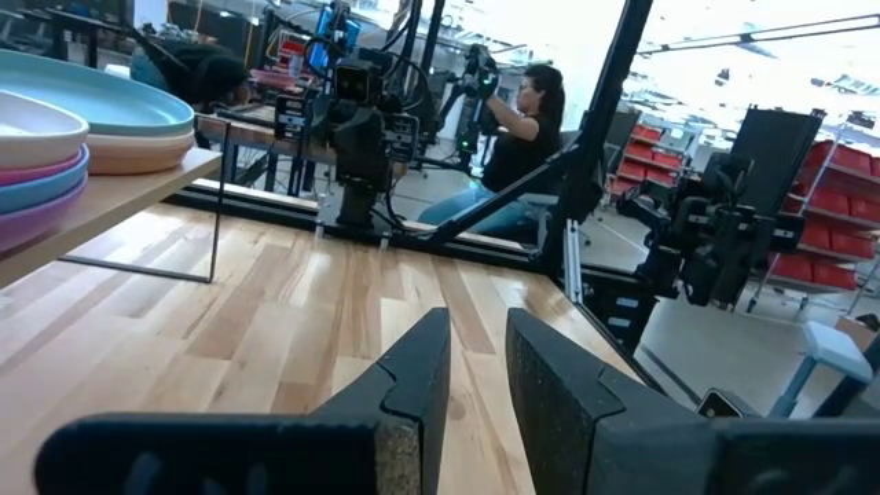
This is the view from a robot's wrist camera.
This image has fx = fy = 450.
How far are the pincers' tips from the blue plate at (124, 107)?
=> 0.437 m
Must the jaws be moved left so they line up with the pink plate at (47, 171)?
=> yep
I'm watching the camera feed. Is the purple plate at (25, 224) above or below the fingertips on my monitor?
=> above
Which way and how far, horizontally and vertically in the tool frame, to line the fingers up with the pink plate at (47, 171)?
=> left 0.163 m; up 0.026 m
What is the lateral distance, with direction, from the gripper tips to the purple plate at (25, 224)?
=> left 0.168 m
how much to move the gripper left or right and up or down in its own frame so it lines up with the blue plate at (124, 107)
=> left 0.297 m; up 0.041 m
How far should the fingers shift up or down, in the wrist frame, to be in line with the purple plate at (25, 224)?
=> up 0.008 m
